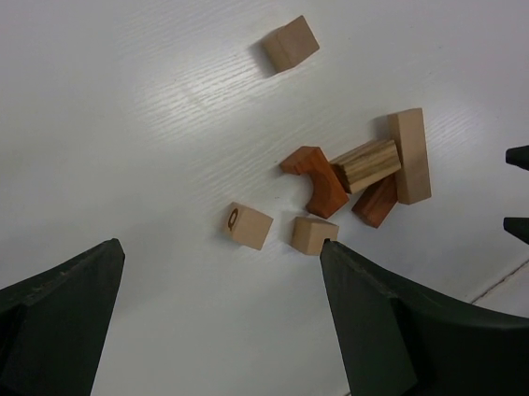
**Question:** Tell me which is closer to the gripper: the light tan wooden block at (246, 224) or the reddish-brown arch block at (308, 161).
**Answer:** The light tan wooden block

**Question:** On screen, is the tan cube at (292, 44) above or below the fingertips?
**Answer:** Above

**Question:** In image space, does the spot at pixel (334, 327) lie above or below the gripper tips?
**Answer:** Below

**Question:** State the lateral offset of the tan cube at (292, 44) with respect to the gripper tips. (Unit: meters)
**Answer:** Right: 0.053 m

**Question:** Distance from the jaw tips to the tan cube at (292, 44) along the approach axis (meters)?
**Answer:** 0.202 m

